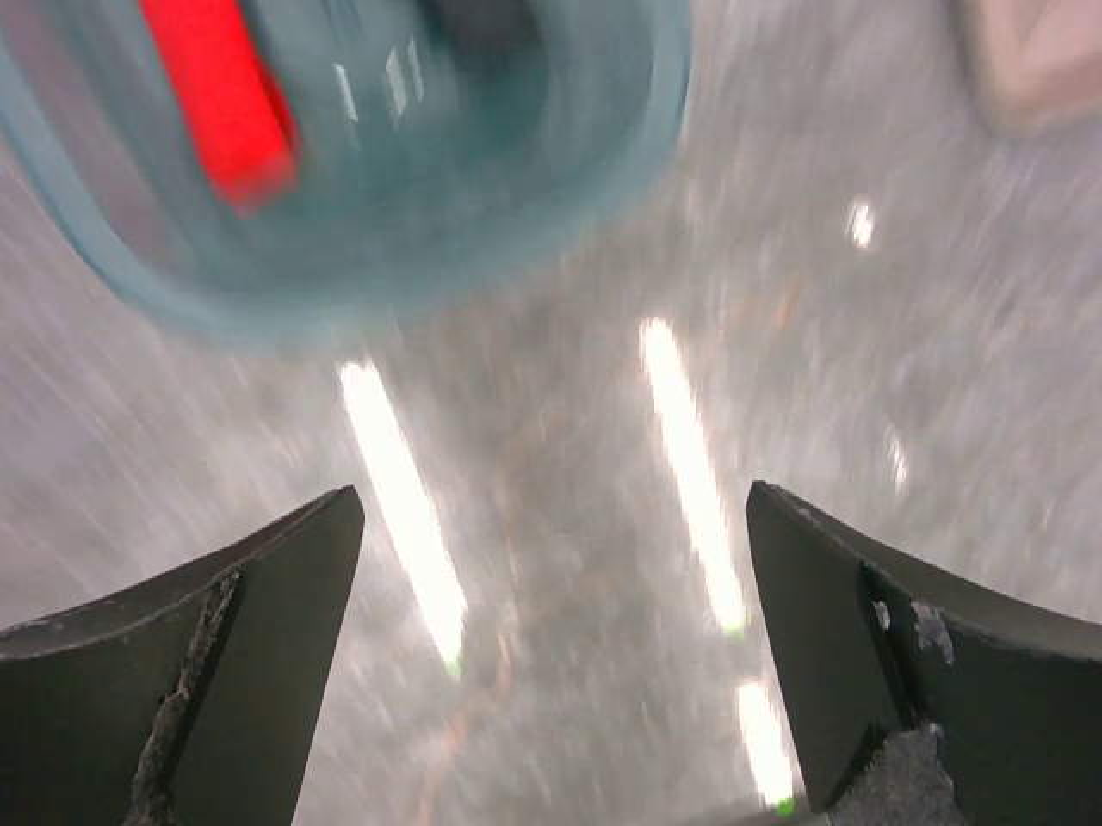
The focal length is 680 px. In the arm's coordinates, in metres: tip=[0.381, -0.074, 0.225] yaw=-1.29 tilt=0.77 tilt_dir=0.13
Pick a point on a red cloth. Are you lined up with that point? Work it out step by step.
Red cloth: at (238, 121)
Where the gripper would land if lowered straight down: (498, 401)
Gap right in the picture ≈ -0.116 m
Gap up in the picture ≈ 0.132 m
Picture right, in the arm's axes = (cos(yaw), sin(yaw)) = (cos(-1.29), sin(-1.29)) = (0.277, -0.961)
Picture up, in the arm's axes = (-sin(yaw), cos(yaw)) = (0.961, 0.277)
Move = gap right × picture right + gap up × picture up = -0.116 × (0.277, -0.961) + 0.132 × (0.961, 0.277) = (0.095, 0.148) m
Goal = tip + move = (0.381, -0.074) + (0.095, 0.148) = (0.476, 0.074) m
Distance to move = √(0.095² + 0.148²) = 0.176 m
Lined up (within 0.02 m)? 0.176 ≥ 0.02, so no
